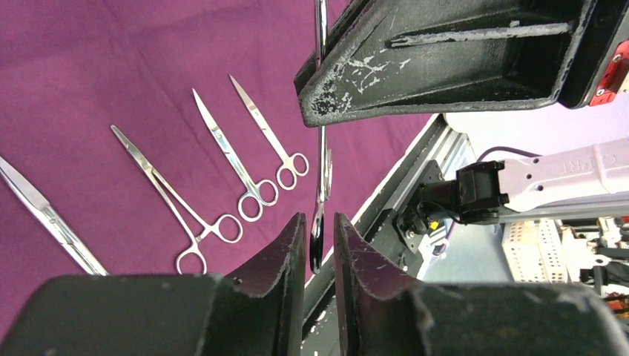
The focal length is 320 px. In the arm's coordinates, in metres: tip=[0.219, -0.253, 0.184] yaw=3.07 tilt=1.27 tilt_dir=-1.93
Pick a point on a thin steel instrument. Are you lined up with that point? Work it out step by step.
Thin steel instrument: pixel (33, 200)
Spot straight below the gripper: (182, 242)
Offset right in the picture ~ -0.100 m
Offset up in the picture ~ 0.019 m
Picture right, in the arm's axes = (cos(yaw), sin(yaw)) = (cos(3.07), sin(3.07)) = (-0.997, 0.072)
Picture up, in the arm's axes = (-sin(yaw), cos(yaw)) = (-0.072, -0.997)
Move = offset right * picture right + offset up * picture up = -0.100 * (-0.997, 0.072) + 0.019 * (-0.072, -0.997) = (0.098, -0.026) m
Target = tip + move = (0.219, -0.253) + (0.098, -0.026) = (0.317, -0.279) m
Length of the move = sqrt(0.098**2 + (-0.026)**2) = 0.101 m
Lined up (within 0.02 m)? 0.101 >= 0.02, so no
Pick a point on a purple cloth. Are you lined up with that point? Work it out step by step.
Purple cloth: pixel (105, 61)
Spot straight below the gripper: (182, 242)
Offset right in the picture ~ -0.081 m
Offset up in the picture ~ 0.133 m
Picture right, in the arm's axes = (cos(yaw), sin(yaw)) = (cos(3.07), sin(3.07)) = (-0.997, 0.072)
Picture up, in the arm's axes = (-sin(yaw), cos(yaw)) = (-0.072, -0.997)
Move = offset right * picture right + offset up * picture up = -0.081 * (-0.997, 0.072) + 0.133 * (-0.072, -0.997) = (0.071, -0.138) m
Target = tip + move = (0.219, -0.253) + (0.071, -0.138) = (0.290, -0.391) m
Length of the move = sqrt(0.071**2 + (-0.138)**2) = 0.155 m
Lined up (within 0.02 m)? 0.155 >= 0.02, so no
